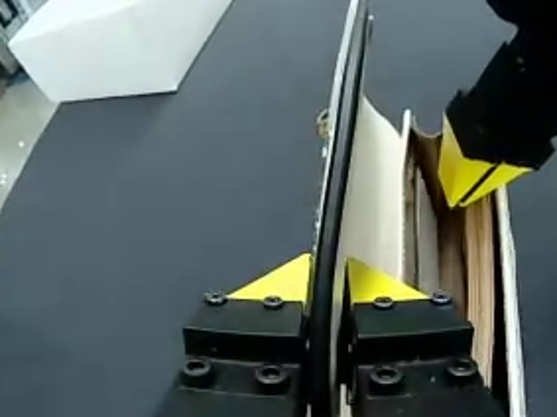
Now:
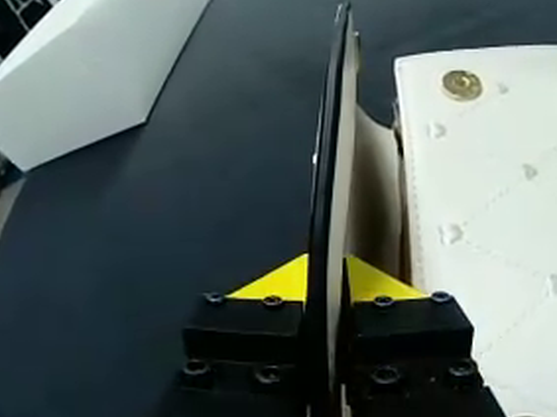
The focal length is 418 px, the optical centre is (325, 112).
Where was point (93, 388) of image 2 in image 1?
[108, 310]
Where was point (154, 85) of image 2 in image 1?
[187, 58]
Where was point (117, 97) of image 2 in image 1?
[152, 61]
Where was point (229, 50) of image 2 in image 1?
[257, 40]
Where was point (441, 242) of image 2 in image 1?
hidden
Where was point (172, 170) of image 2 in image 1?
[194, 143]
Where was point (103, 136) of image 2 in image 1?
[134, 92]
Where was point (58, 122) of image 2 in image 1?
[95, 73]
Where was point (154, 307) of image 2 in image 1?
[167, 256]
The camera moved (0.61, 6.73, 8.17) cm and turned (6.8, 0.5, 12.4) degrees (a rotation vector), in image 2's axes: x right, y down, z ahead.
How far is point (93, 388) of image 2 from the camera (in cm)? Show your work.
In image 1: (108, 310)
Lens distortion: too large to triangulate
Estimated depth ≈ 21.5 cm
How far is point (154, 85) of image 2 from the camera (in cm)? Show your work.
In image 1: (187, 58)
Lens distortion: too large to triangulate
Estimated depth ≈ 48.6 cm
